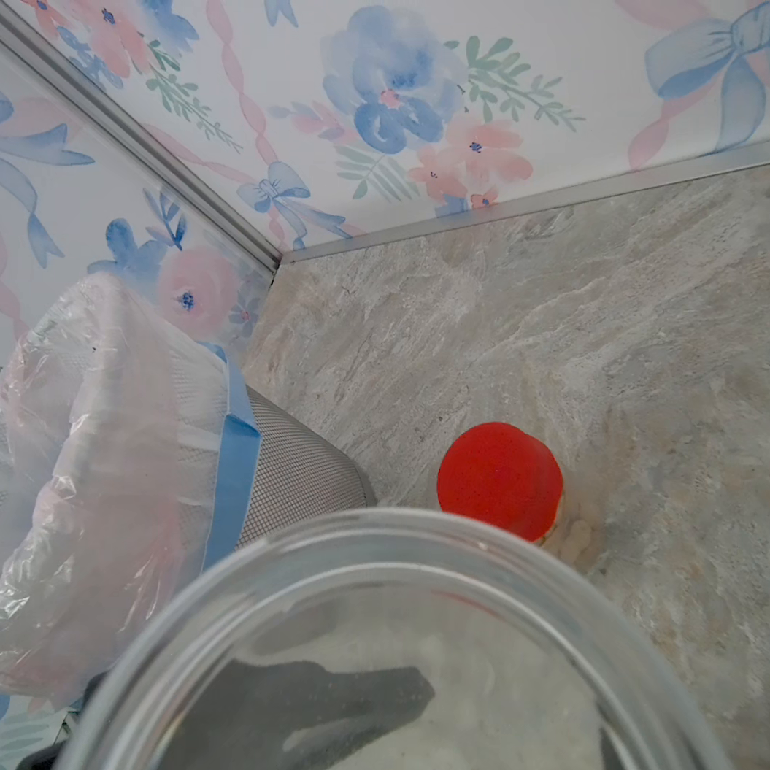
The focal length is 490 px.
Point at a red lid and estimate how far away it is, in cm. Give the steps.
Pixel: (501, 476)
Edge pixels: (444, 456), (561, 497)
Size in pixels = sqrt((561 - 444)**2 + (497 - 456)**2) = 124 px
Actual size ~ 7.2 cm
Depth = focal length * actual size / size in pixels = 490 * 7.2 / 124 = 28.5 cm
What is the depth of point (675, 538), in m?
0.331
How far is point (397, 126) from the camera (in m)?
0.535
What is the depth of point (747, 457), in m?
0.323
